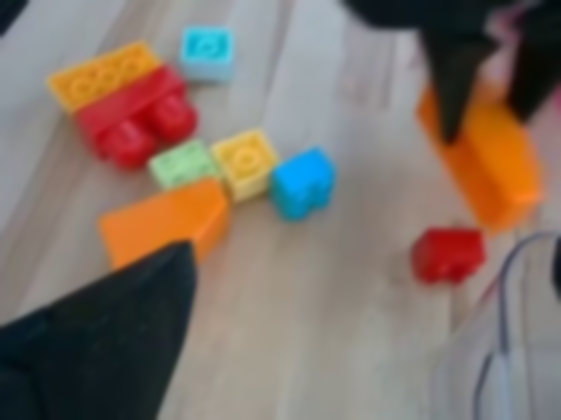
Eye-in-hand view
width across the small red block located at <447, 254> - 0.043 m
